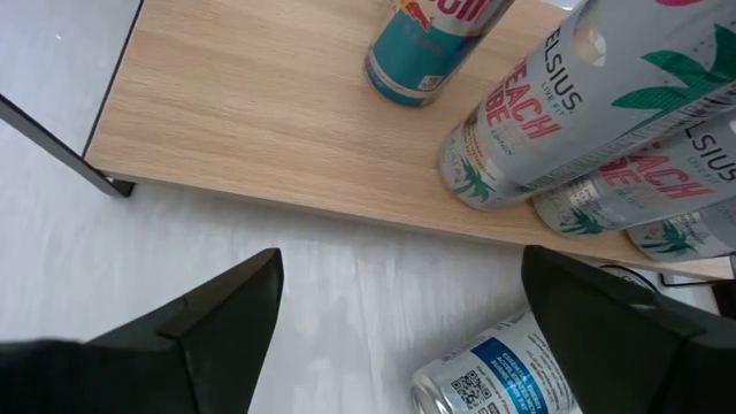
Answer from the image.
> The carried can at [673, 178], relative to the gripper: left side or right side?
right
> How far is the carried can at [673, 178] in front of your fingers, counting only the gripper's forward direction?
5.1 cm
